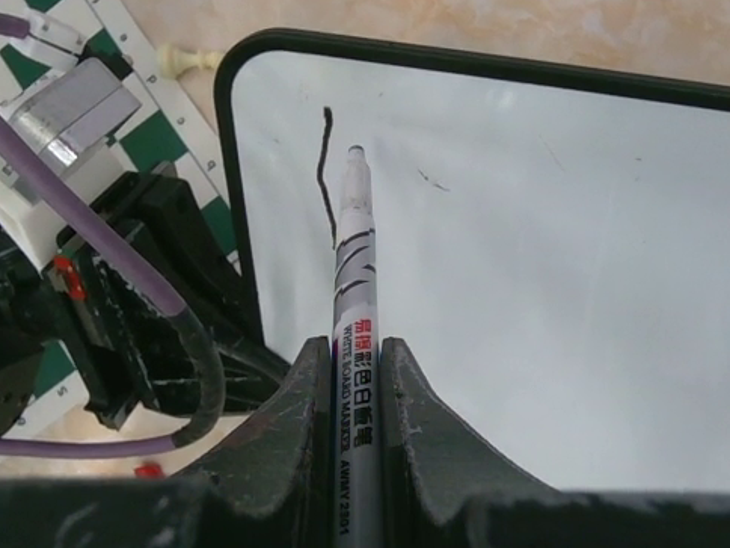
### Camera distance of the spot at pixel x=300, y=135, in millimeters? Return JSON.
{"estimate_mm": 207}

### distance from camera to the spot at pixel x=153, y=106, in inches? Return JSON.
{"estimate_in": 17.4}

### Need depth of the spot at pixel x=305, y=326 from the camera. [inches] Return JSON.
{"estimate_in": 10.7}

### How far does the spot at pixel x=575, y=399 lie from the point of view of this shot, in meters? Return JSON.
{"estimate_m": 0.258}

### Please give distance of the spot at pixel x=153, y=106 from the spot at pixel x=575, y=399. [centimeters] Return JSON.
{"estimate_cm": 33.5}

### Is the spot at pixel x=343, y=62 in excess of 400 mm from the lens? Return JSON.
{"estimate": false}

